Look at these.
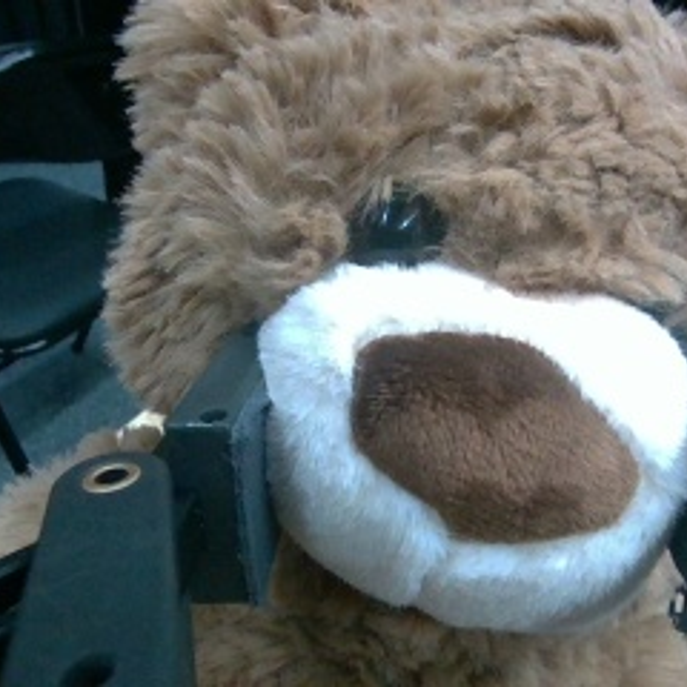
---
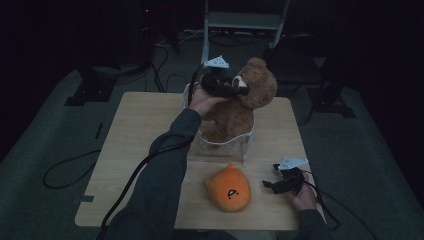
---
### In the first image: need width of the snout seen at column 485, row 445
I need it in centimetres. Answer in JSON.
{"answer_cm": 3.5}

